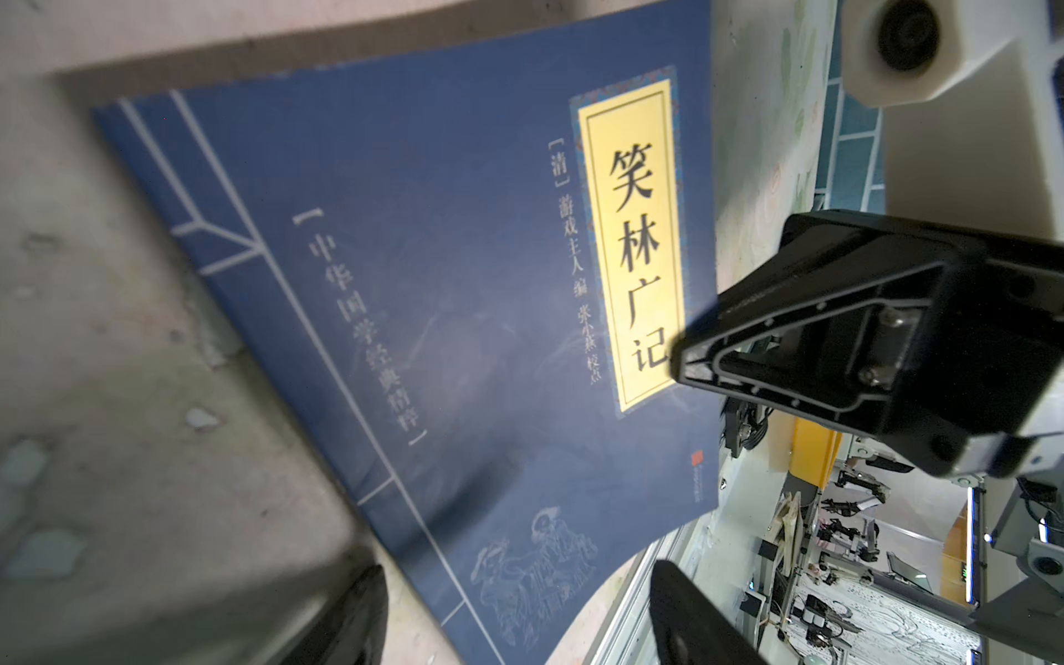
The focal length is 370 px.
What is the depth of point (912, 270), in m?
0.108
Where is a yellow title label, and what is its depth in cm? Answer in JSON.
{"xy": [626, 126], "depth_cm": 9.3}
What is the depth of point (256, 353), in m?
0.062
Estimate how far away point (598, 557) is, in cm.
15.0
